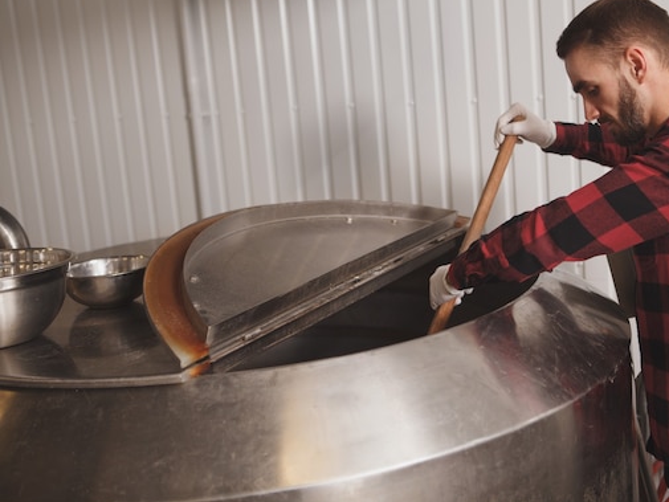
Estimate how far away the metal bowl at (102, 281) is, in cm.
175.9
